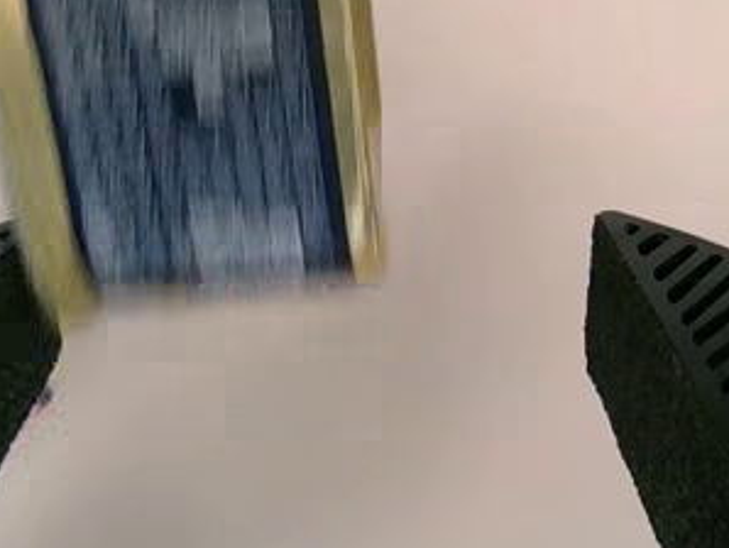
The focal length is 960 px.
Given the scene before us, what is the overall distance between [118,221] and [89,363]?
16.4cm

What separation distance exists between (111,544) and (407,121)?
16.3 centimetres

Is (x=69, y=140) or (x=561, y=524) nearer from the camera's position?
(x=69, y=140)

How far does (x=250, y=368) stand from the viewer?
274mm

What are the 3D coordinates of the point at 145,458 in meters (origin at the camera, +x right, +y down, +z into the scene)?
(-0.059, 0.049, 0.260)

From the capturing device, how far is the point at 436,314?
28.4 centimetres

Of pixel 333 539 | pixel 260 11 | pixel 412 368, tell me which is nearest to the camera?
pixel 260 11

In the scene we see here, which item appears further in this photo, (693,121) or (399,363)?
(693,121)

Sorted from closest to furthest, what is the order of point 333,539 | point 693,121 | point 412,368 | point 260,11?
point 260,11, point 333,539, point 412,368, point 693,121

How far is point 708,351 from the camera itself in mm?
99

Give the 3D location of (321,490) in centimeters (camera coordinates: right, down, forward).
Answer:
(-1.1, 5.7, 25.5)

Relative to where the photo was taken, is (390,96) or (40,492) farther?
(390,96)

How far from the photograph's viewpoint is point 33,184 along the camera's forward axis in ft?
0.389

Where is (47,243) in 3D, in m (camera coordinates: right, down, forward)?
(-0.040, -0.004, 0.122)

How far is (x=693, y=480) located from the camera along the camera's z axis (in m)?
0.096

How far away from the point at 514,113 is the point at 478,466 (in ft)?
0.416

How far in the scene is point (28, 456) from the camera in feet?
0.854

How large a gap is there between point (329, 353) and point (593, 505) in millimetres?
84

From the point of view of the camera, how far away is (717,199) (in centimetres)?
30.6

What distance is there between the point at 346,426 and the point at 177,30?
0.170m

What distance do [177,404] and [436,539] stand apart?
80 mm

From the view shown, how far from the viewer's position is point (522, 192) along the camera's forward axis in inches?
12.10

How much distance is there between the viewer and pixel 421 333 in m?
0.280
